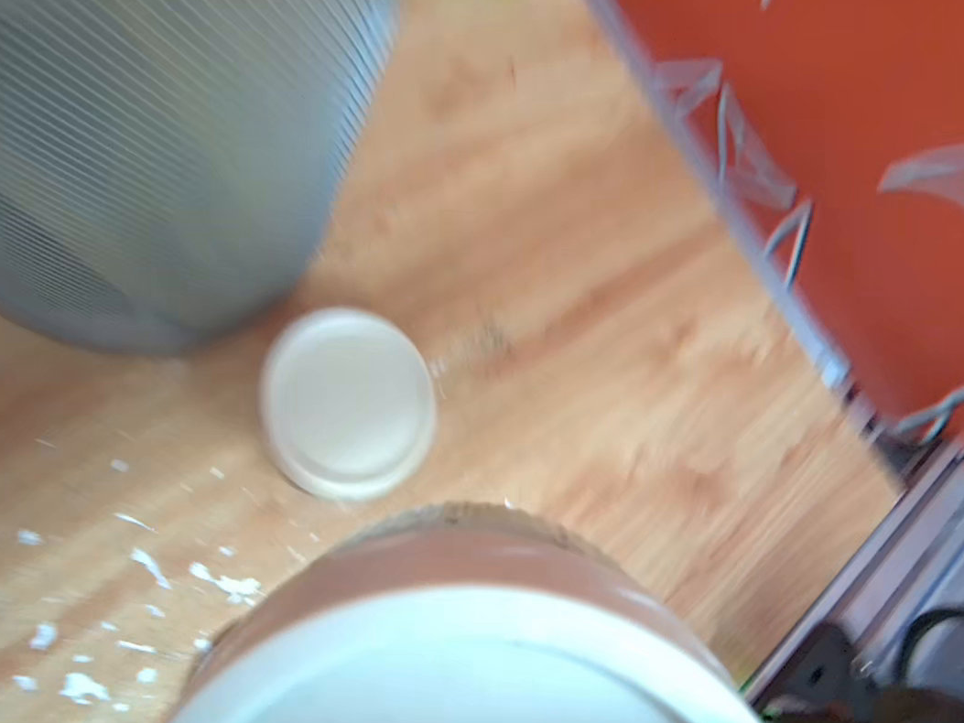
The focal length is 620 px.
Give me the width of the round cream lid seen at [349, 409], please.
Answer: My estimate is 80 millimetres.
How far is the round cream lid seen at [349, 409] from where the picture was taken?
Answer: It's about 285 millimetres away.
